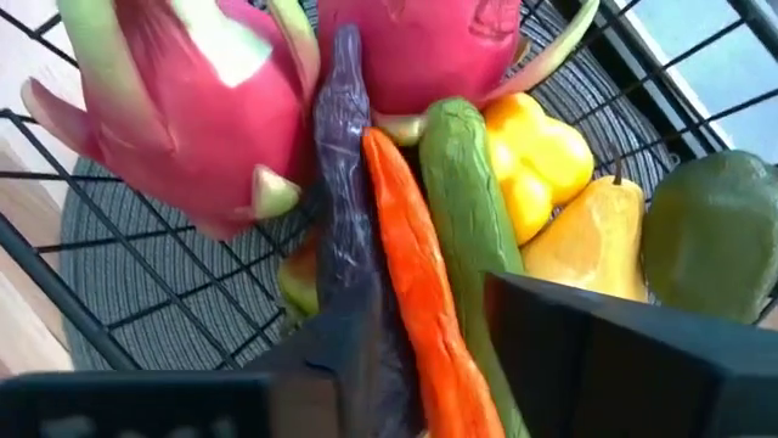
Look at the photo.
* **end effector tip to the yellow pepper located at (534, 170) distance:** 8.9 centimeters.
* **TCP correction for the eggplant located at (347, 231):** 2.8 centimeters to the left and 0.2 centimeters up.
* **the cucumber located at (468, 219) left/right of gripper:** Right.
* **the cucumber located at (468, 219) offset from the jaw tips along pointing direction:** 3.9 centimeters.
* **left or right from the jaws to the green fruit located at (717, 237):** Right.
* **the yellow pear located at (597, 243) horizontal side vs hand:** Right.
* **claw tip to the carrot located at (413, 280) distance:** 3.2 centimeters.
